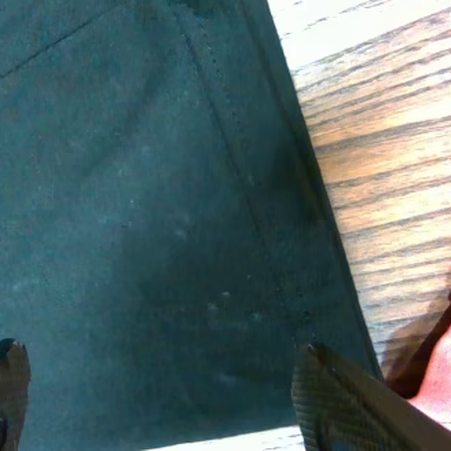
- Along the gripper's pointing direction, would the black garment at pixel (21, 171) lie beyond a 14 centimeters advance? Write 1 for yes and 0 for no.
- 0
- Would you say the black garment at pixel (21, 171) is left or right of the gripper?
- left
